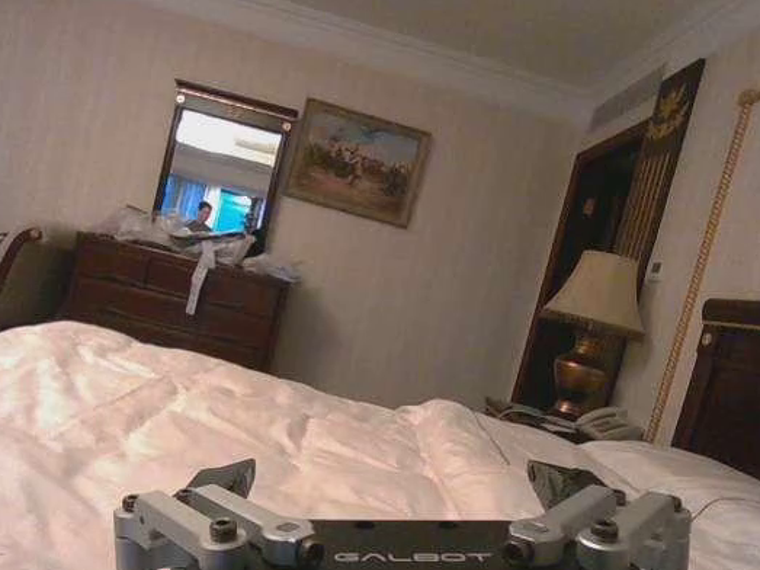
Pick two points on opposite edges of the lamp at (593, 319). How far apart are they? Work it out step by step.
True size: about 58.1 cm
Edges: (555, 374), (635, 261)
Apparent size = sqrt((635 - 555)^2 + (374 - 261)^2) = 138 px
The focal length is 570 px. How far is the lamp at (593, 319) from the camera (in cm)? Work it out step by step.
Distance = focal length * true size / apparent size = 570 * 58.1 / 138 = 240.0 cm
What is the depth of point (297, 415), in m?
1.358
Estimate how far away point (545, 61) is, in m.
3.417
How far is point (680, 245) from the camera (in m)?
2.371
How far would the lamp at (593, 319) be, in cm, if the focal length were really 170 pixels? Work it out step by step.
Distance = focal length * true size / apparent size = 170 * 58.1 / 138 = 71.6 cm
